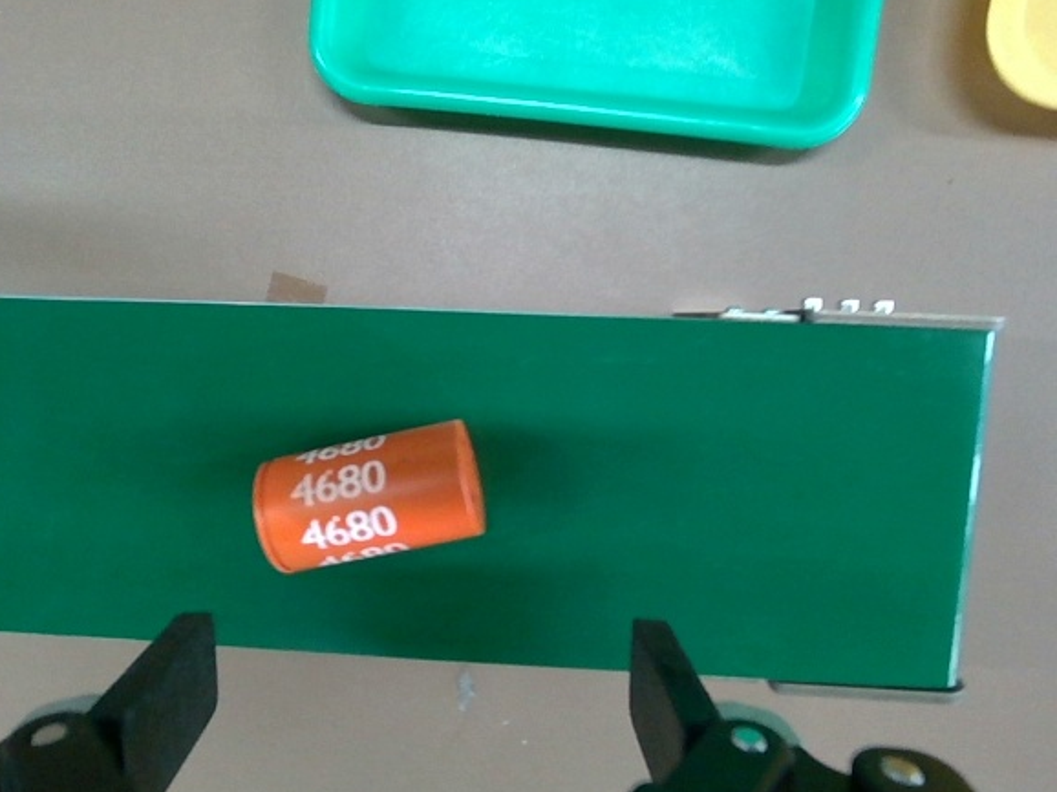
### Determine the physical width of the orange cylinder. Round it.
about 4 cm

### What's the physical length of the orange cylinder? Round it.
about 8 cm

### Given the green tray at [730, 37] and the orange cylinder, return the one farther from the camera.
the green tray

